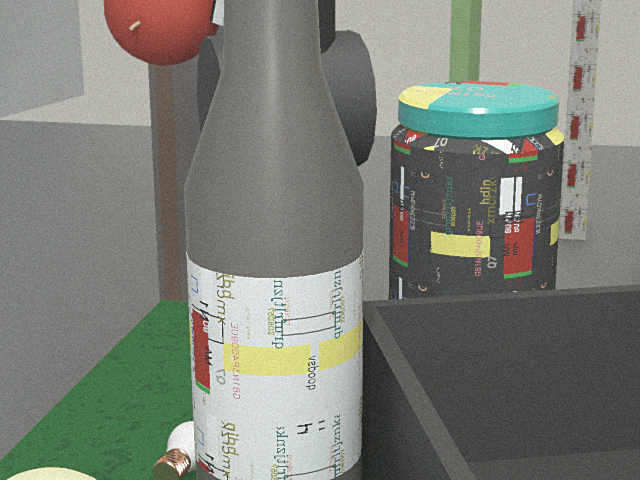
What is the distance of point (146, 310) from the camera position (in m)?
3.017

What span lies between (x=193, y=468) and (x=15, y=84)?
5.311 m

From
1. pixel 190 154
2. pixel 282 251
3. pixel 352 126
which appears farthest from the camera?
pixel 190 154

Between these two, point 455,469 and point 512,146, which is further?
point 512,146

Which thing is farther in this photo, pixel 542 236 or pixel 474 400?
pixel 542 236

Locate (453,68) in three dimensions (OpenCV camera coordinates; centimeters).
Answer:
(42.1, -54.1, 364.5)

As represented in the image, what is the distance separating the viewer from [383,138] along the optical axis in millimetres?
4986

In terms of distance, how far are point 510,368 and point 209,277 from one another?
15.5 cm

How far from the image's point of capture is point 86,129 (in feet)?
17.039

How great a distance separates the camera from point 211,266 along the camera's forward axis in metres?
0.373

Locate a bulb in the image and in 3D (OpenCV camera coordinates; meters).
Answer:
(177,454), at (-0.057, 0.086, 0.464)

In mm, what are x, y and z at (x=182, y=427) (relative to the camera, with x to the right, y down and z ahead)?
(-57, 77, 477)

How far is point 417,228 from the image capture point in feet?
1.805

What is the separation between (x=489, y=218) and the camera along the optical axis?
535 millimetres

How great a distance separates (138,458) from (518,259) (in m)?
0.197

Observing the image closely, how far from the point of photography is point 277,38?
1.175ft

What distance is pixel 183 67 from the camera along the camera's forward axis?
216.6 centimetres

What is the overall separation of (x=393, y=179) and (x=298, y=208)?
208 mm
